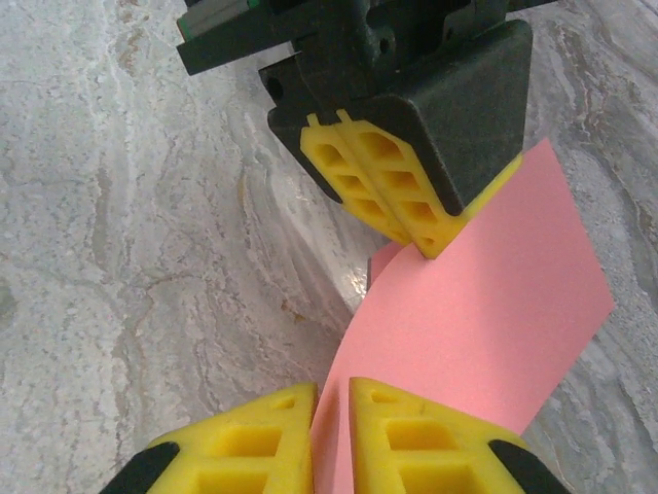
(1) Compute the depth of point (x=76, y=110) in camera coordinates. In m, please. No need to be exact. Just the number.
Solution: 0.18
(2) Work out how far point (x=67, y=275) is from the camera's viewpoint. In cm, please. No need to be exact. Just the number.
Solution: 15
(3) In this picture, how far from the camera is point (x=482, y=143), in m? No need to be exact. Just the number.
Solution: 0.10
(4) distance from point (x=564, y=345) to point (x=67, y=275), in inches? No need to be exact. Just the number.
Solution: 8
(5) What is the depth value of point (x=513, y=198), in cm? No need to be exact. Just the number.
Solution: 17
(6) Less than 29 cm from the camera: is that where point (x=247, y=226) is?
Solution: Yes.
